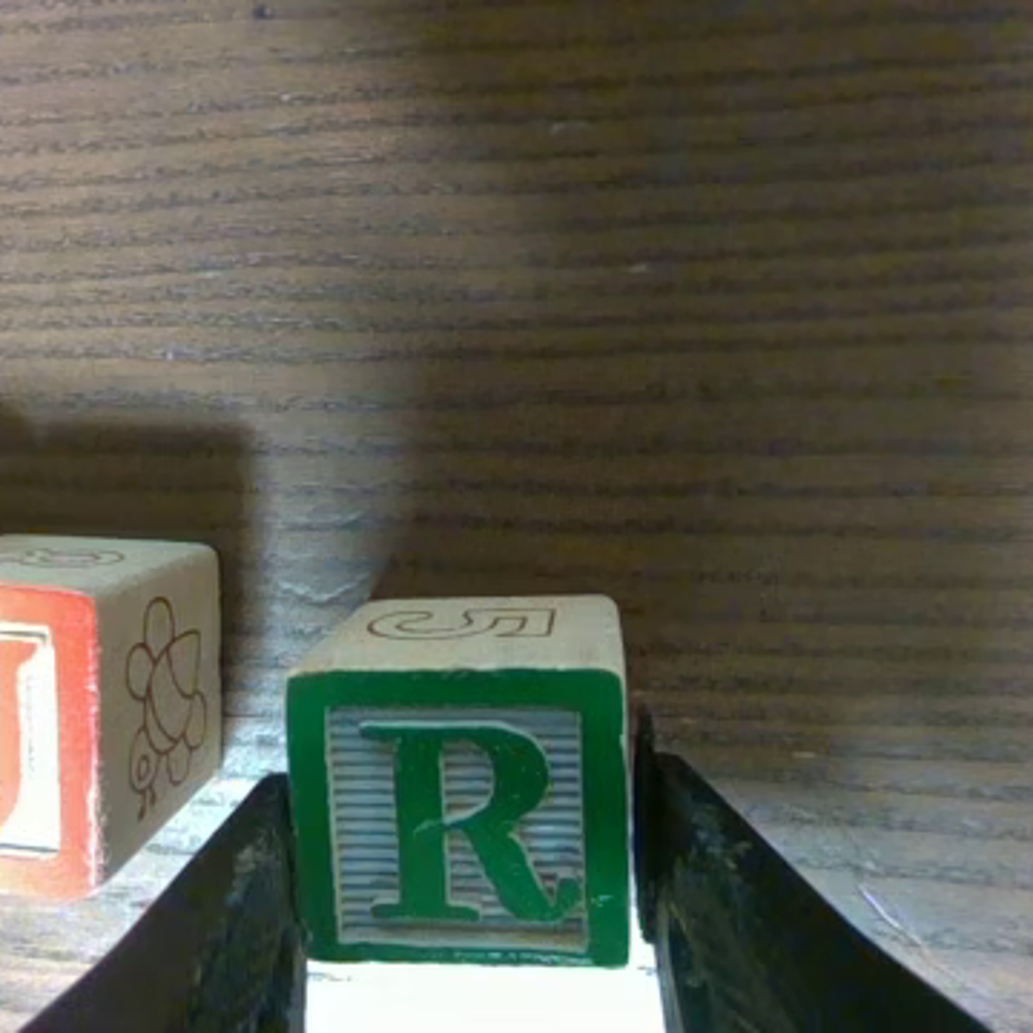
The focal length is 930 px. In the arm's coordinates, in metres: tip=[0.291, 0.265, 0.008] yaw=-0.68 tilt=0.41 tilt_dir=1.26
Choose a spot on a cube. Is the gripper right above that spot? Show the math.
Cube: pixel (457, 698)
Going straight down, the gripper lands at: (451, 854)
Error right in the image: about 0.003 m
Error up in the image: about 0.019 m
Image right, in the arm's axes = (cos(yaw), sin(yaw)) = (cos(-0.68), sin(-0.68)) = (0.778, -0.629)
Image up, in the arm's axes = (-sin(yaw), cos(yaw)) = (0.629, 0.778)
Move = error right * image right + error up * image up = 0.003 * (0.778, -0.629) + 0.019 * (0.629, 0.778) = (0.014, 0.013) m
Target = tip + move = (0.291, 0.265) + (0.014, 0.013) = (0.305, 0.278) m
Length of the move = sqrt(0.014^2 + 0.013^2) = 0.019 m
Lined up (within 0.02 m)? 0.019 < 0.02, so yes
